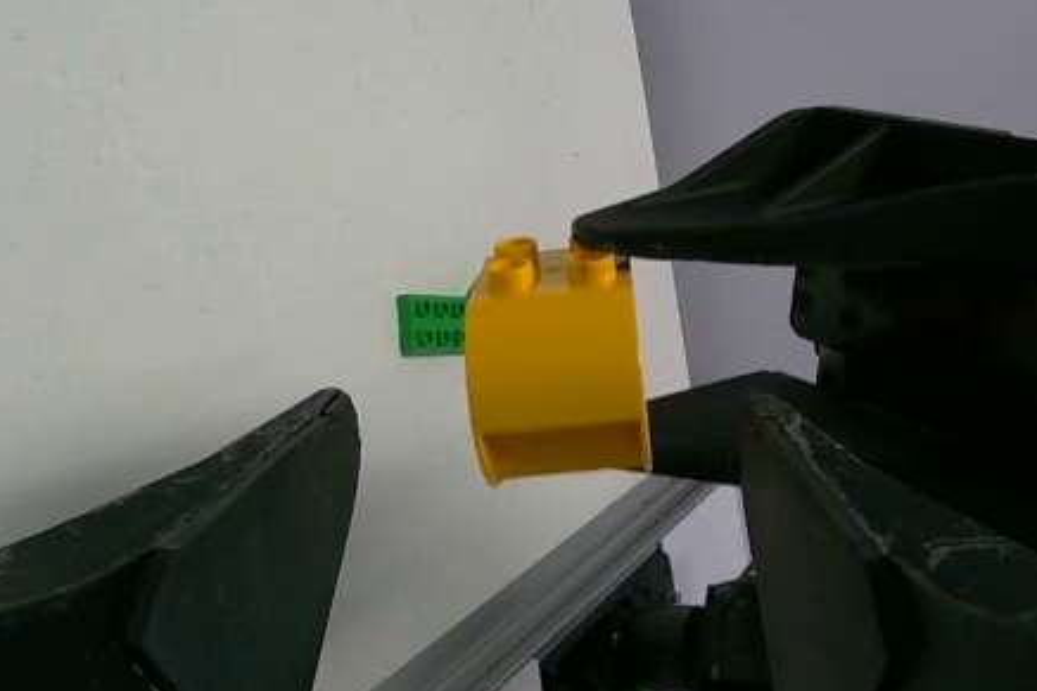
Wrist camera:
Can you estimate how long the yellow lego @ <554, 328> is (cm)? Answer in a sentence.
Measured along its longest side, the yellow lego @ <554, 328> is about 4.5 cm.
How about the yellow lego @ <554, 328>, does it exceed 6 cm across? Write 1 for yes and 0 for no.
0
